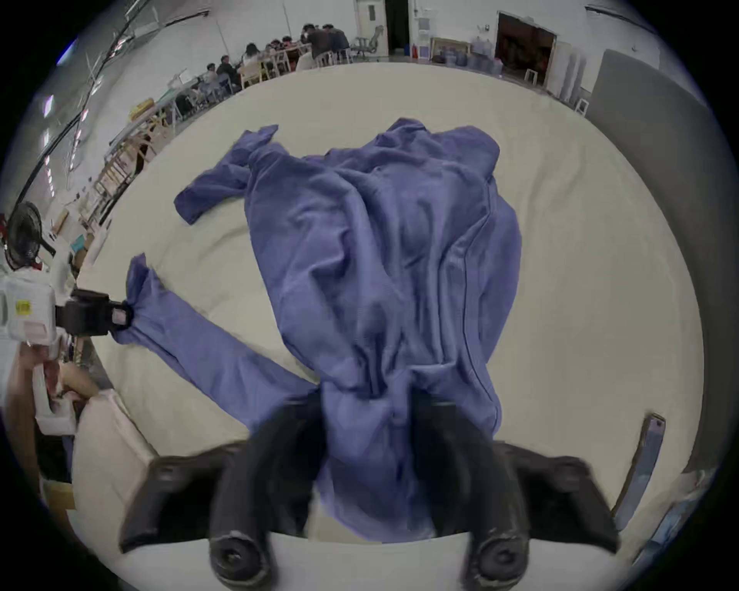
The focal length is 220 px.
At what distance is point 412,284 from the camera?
0.190 meters

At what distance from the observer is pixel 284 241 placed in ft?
0.724

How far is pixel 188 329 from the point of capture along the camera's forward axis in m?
0.198

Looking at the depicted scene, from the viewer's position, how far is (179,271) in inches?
7.77

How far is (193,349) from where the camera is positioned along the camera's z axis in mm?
188

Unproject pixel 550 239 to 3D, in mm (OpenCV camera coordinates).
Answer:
(187, -58, 170)

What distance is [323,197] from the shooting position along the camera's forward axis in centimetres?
22.9

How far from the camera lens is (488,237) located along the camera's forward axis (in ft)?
0.670

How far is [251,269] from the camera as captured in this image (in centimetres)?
18.6

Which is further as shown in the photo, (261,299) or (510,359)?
(261,299)

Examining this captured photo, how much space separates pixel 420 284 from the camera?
0.625 ft

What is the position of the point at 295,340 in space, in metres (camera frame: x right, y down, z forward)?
(-0.062, 0.038, 0.177)

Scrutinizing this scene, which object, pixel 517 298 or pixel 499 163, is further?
pixel 499 163

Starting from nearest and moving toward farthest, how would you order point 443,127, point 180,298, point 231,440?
point 231,440, point 180,298, point 443,127

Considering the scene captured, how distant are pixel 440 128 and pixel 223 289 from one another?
370 millimetres

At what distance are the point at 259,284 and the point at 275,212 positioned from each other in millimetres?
100

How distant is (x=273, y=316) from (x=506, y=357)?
180 millimetres

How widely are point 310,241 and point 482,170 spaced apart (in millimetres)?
204

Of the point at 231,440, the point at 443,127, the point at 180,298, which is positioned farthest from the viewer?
the point at 443,127

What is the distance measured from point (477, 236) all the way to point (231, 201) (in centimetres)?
29.9

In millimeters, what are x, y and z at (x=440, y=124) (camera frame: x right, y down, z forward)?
(116, -281, 275)

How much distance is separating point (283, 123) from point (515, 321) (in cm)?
50.2

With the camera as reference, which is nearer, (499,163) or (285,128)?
(499,163)
